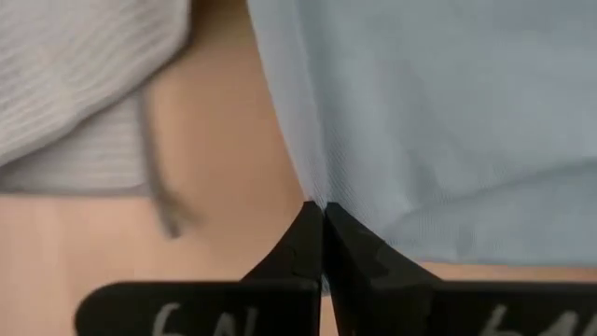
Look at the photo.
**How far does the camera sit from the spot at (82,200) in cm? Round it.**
17 cm

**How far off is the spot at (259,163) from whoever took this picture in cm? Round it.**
15 cm

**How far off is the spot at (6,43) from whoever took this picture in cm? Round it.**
16 cm

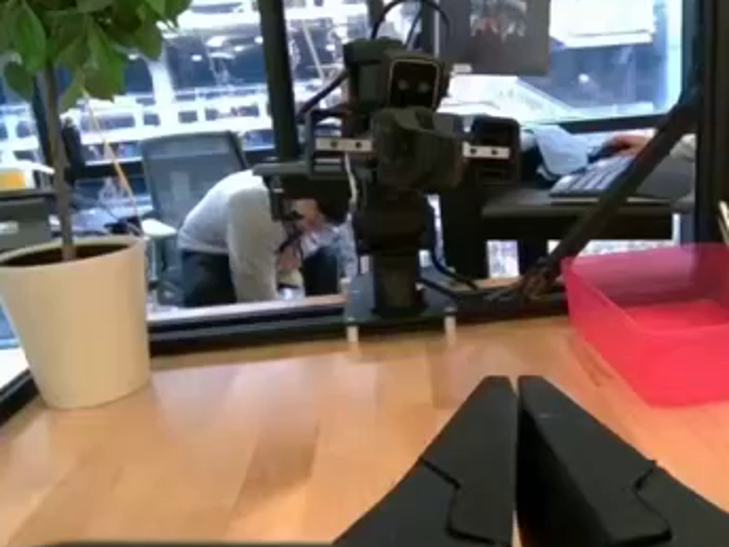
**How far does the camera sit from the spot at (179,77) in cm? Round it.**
320 cm

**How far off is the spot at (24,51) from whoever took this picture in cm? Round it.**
55 cm

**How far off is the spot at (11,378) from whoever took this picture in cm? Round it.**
69 cm

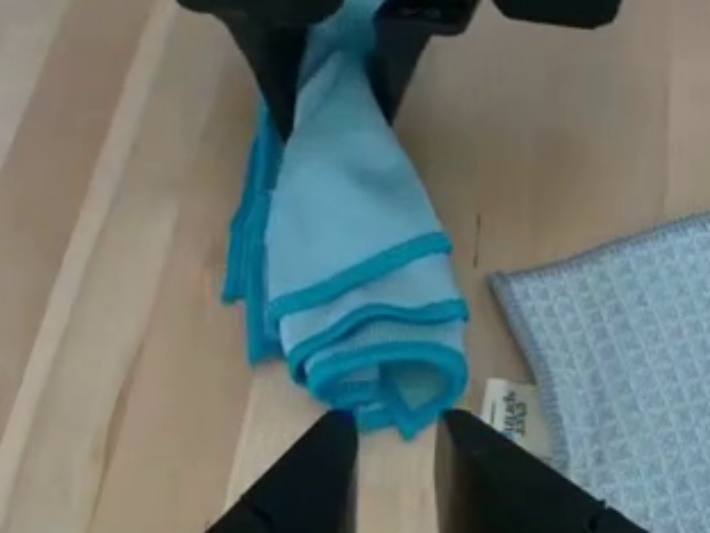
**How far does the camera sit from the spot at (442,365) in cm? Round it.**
23 cm

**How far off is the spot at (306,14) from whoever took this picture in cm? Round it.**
20 cm

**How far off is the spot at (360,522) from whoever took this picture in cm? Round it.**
24 cm

